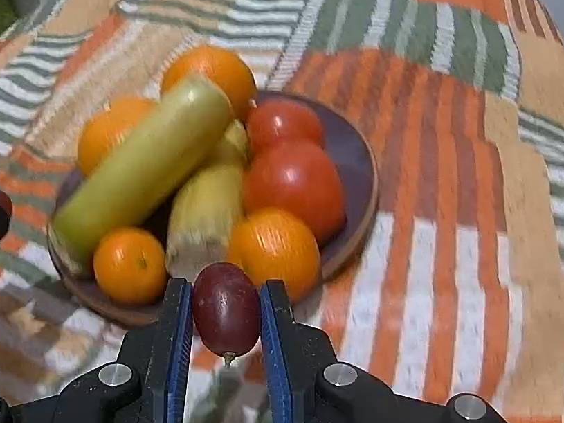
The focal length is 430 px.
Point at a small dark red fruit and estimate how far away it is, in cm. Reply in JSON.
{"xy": [223, 295], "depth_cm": 11.2}
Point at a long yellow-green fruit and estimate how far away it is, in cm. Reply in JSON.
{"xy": [173, 139], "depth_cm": 19.8}
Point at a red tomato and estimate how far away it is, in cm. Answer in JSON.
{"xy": [293, 176], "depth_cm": 18.4}
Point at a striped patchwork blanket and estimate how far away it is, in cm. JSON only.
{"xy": [523, 273], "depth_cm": 17.2}
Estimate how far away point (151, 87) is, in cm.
36.5
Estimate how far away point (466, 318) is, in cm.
15.2
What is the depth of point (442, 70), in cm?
31.5
